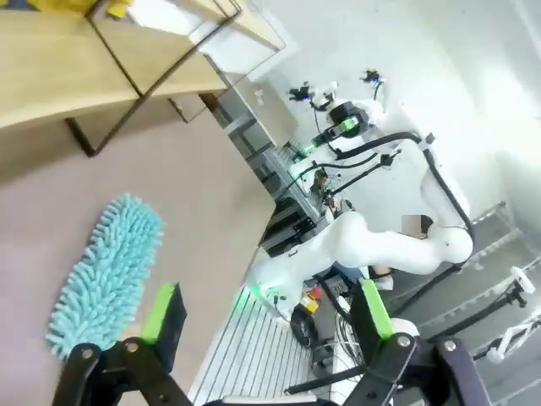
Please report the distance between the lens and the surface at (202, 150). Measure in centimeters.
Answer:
97.6 centimeters
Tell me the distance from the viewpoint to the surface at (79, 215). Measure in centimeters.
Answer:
44.4 centimeters
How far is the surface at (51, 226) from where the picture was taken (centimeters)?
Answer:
38.4 centimeters
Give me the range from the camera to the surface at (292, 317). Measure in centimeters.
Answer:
105.0 centimeters
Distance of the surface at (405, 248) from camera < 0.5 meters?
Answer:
no
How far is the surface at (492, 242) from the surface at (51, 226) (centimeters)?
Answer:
567.0 centimeters
